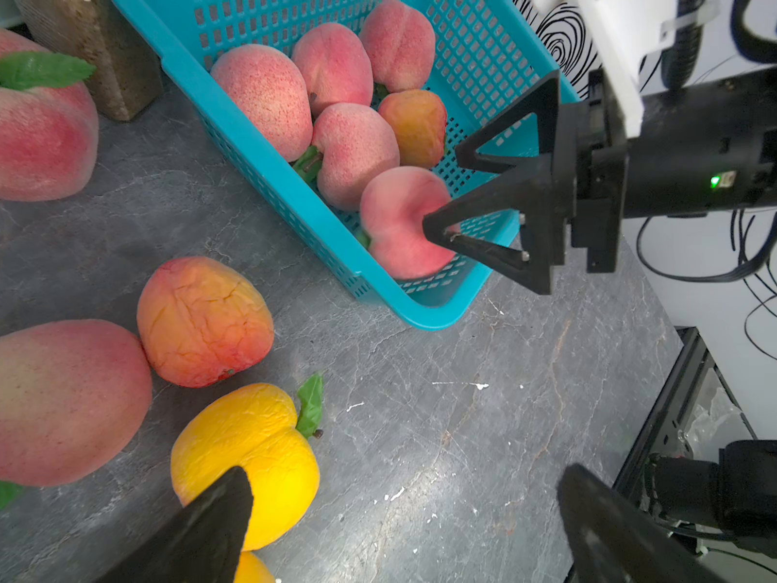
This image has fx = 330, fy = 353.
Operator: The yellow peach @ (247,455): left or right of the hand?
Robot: left
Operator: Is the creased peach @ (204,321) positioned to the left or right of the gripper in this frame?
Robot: left
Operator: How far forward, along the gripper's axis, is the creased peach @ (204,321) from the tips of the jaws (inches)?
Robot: 3.5
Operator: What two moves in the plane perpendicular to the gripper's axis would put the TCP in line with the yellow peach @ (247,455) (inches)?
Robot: 3.1 left and 2.1 down
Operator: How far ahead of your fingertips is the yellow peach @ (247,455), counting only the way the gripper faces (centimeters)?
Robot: 5.0
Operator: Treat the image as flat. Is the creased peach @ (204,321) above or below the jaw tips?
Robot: above
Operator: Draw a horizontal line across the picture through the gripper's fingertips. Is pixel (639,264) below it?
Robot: no
